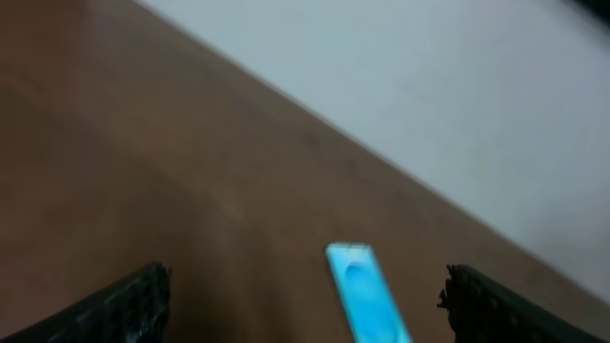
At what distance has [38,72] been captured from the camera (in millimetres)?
332

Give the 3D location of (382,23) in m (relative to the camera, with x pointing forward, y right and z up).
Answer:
(0.528, 0.128, 0.255)

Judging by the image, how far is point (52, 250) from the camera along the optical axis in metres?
0.221

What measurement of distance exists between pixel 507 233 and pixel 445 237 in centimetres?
25.4

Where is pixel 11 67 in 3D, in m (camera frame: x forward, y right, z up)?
(0.319, -0.308, 0.109)

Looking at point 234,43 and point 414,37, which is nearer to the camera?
point 414,37

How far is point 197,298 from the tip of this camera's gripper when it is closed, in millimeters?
190

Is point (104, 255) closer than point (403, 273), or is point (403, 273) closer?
point (104, 255)

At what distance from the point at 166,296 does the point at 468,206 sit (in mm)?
693

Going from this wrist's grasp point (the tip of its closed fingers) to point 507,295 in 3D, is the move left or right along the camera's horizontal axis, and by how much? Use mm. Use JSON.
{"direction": "right", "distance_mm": 47}

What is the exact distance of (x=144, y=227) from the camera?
26.9 centimetres

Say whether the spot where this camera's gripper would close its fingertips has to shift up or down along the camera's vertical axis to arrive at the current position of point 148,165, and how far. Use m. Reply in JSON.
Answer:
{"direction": "up", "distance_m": 0.041}

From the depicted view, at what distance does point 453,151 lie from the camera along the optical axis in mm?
614

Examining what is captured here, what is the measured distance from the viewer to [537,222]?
2.147 ft

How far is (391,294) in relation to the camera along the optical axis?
365 mm

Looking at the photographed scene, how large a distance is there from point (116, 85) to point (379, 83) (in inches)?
16.69

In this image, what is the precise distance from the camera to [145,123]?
361 mm

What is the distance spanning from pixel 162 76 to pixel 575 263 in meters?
0.909

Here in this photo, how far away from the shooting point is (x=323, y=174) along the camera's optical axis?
18.80 inches

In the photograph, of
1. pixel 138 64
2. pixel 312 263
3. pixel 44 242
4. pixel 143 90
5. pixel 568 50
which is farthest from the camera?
pixel 568 50

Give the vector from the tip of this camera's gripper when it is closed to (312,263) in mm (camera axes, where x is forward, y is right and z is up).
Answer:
(242, 6, -66)

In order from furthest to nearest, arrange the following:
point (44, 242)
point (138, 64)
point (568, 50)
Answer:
1. point (568, 50)
2. point (138, 64)
3. point (44, 242)

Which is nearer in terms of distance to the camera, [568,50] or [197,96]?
[197,96]

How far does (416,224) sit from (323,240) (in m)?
0.212

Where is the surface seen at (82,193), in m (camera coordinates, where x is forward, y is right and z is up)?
(0.261, -0.192, -0.019)

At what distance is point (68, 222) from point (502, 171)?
0.688 m

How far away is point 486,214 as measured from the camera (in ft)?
2.196
